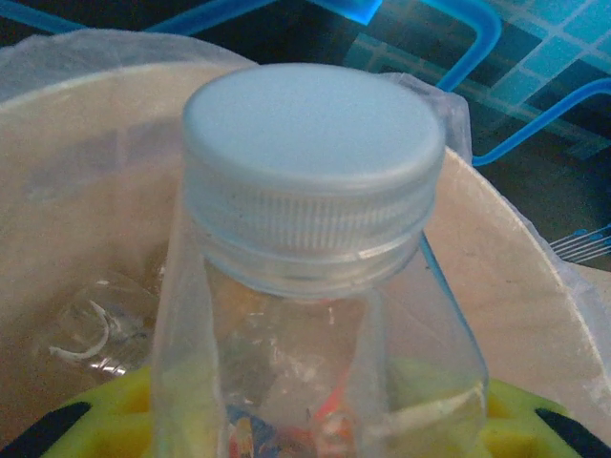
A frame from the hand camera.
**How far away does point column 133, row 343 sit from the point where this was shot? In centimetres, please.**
18 centimetres or so.

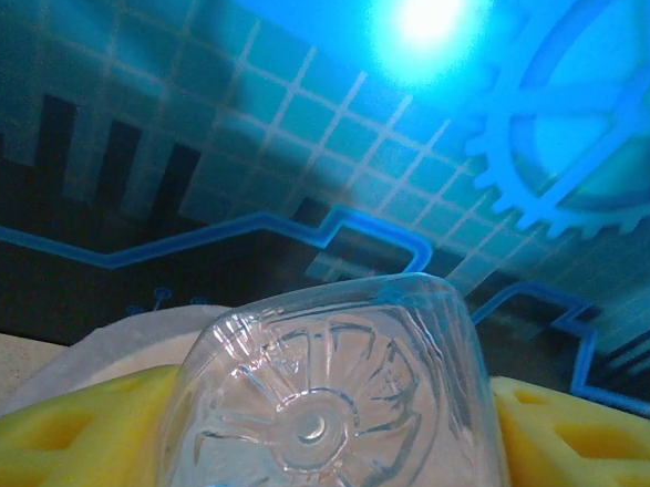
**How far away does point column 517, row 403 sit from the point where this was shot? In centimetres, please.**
8 centimetres or so.

